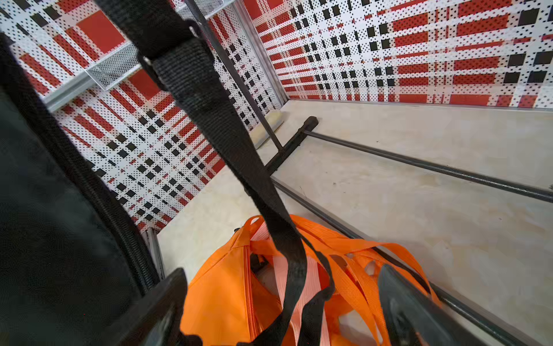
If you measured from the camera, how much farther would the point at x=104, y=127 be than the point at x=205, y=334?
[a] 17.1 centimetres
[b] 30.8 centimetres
b
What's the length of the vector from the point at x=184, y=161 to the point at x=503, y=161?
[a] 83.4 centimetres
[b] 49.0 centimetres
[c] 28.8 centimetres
a
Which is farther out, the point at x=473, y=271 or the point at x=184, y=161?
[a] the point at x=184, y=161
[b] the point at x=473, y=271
a
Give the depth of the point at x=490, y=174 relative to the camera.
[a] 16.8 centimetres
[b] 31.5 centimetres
b
